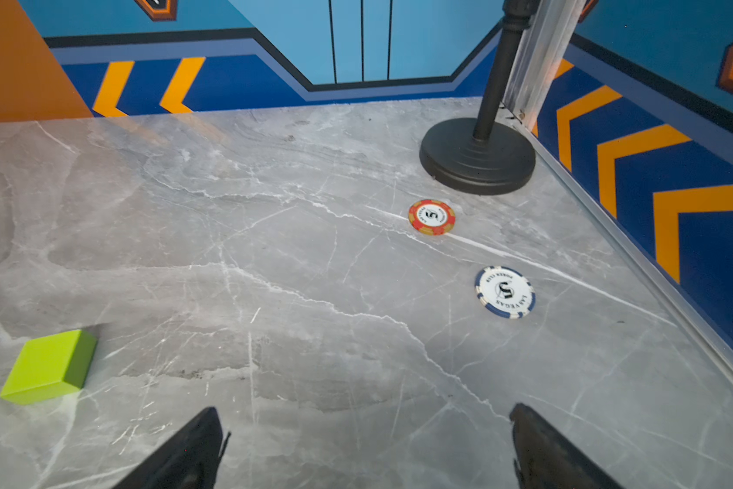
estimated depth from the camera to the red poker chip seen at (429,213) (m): 0.259
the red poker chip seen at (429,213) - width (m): 0.041
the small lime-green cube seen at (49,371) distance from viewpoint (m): 0.162
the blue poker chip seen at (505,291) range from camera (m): 0.208
